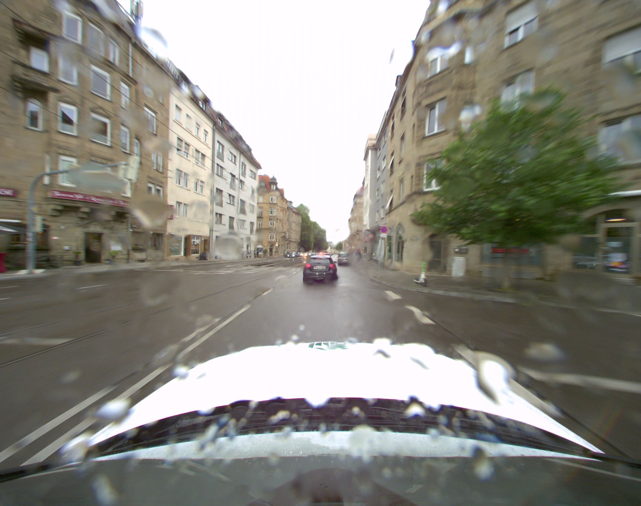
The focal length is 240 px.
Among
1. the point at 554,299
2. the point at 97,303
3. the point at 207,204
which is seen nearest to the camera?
the point at 97,303

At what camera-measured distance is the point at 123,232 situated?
2025cm

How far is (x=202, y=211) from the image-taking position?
31957 millimetres

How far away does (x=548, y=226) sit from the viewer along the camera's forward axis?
22.2 feet

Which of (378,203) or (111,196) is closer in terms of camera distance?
(111,196)

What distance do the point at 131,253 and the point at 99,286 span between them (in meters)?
13.8

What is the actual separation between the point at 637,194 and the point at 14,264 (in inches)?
1234

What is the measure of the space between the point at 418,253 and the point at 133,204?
2286 cm

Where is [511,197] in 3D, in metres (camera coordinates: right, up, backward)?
(5.48, 1.59, -7.07)

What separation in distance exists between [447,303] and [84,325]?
9.00m

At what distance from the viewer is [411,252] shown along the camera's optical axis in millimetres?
16574

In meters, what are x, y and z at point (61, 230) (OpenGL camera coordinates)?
(-18.43, 1.48, -16.75)

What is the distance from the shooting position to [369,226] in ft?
108

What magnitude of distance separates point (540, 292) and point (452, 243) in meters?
6.11

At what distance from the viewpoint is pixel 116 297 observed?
7741 mm

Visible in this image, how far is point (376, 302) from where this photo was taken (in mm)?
7471

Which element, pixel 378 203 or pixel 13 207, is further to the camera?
pixel 378 203

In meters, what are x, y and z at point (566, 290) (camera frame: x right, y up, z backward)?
(8.98, -1.45, -8.91)

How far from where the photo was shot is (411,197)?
52.5 ft

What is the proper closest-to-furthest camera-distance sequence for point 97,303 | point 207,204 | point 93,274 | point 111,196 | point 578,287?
point 97,303
point 578,287
point 93,274
point 111,196
point 207,204

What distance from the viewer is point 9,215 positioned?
599 inches

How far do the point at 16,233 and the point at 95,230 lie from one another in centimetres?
470

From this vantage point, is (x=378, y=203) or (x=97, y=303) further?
(x=378, y=203)
